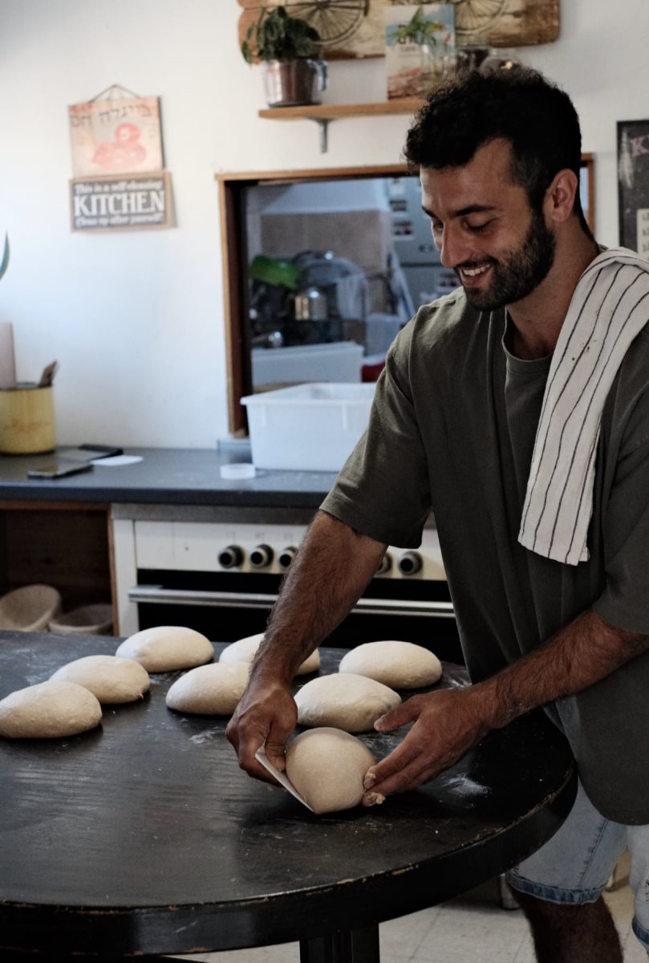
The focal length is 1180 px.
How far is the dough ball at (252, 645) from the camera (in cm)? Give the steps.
Endpoints: (225, 648), (320, 664)
True size ≈ 15.5 cm
Size in pixels = sqrt((320 - 225)^2 + (664 - 648)^2) = 96 px
Distance from the camera = focal length * true size / size in pixels = 1180 * 15.5 / 96 = 190.5 cm
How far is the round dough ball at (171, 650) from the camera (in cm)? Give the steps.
Endpoints: (115, 656), (212, 643)
True size ≈ 15.5 cm
Size in pixels = sqrt((212 - 115)^2 + (656 - 643)^2) = 98 px
Distance from the camera = focal length * true size / size in pixels = 1180 * 15.5 / 98 = 186.6 cm
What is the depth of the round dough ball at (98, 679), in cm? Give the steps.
Endpoints: (49, 678), (149, 678)
True size ≈ 14.7 cm
Size in pixels = 149 - 49 = 100 px
Distance from the camera = focal length * true size / size in pixels = 1180 * 14.7 / 100 = 173.5 cm
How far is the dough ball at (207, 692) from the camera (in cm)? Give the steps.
Endpoints: (168, 689), (245, 689)
True size ≈ 10.8 cm
Size in pixels = 245 - 168 = 77 px
Distance from the camera = focal length * true size / size in pixels = 1180 * 10.8 / 77 = 165.5 cm
